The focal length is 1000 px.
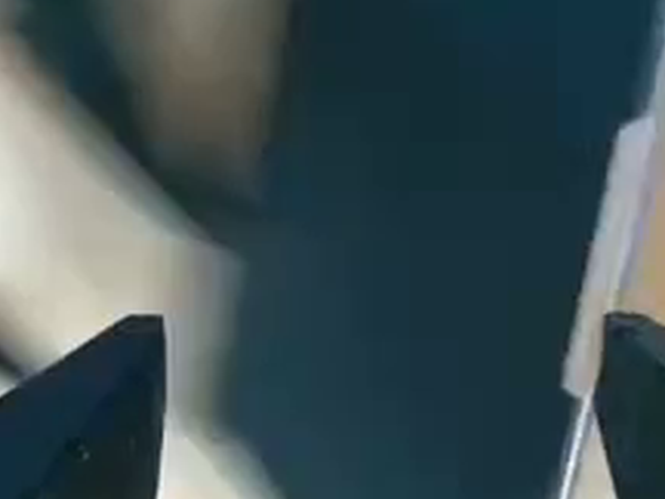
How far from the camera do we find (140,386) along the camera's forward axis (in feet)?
0.307

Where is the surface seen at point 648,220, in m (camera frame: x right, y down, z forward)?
(0.049, -0.005, 0.159)

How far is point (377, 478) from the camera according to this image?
0.638 ft

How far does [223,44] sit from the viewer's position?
20.9 centimetres

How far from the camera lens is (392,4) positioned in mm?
188

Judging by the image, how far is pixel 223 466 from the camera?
0.221 metres

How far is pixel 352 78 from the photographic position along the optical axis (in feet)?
0.640

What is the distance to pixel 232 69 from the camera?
8.28 inches

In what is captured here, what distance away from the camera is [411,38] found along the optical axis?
0.607 ft

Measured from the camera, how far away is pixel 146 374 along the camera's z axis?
9.8cm
